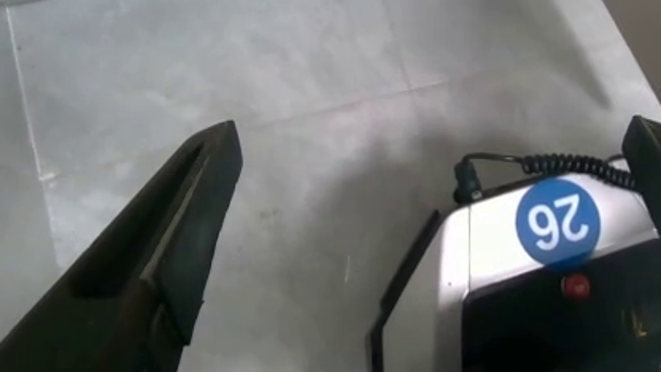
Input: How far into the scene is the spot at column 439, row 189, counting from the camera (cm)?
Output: Roughly 78.8 cm.
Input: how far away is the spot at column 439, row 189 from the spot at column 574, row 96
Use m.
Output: 0.280 m or so.
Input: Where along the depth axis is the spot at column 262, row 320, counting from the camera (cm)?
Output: About 76.9 cm.
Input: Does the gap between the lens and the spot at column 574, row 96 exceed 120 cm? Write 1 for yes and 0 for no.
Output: 0
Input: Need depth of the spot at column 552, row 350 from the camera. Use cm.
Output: 51.7 cm or so.
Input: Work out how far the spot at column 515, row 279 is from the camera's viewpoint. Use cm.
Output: Estimated at 53.5 cm.
